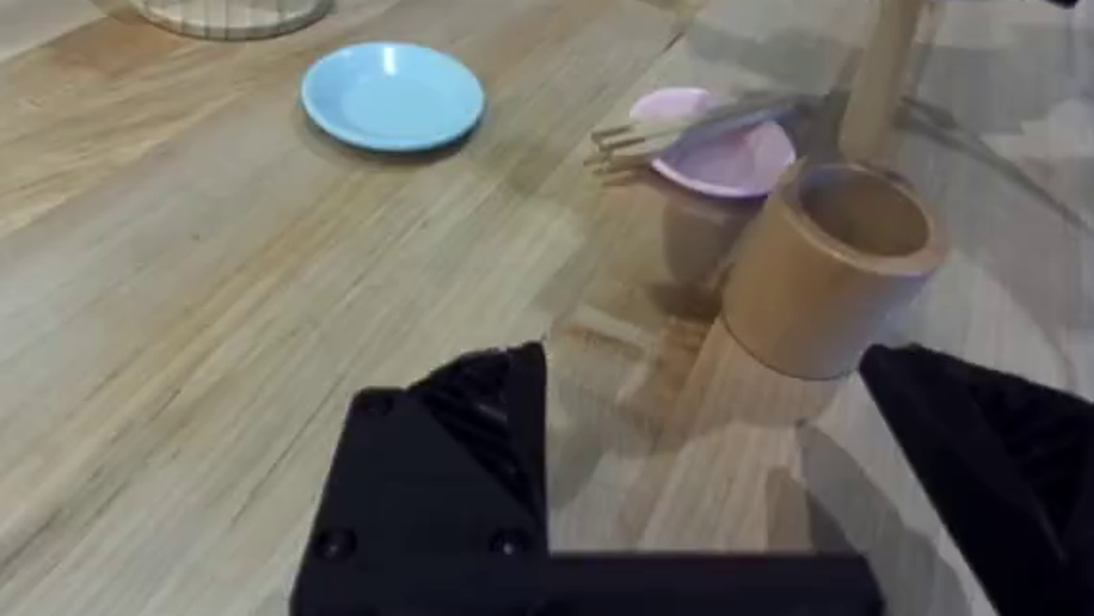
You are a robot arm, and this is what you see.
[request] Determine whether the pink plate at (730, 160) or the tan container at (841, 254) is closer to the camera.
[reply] The tan container
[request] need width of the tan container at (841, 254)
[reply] 5.2 cm
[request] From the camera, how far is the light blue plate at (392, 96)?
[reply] 32.1 cm
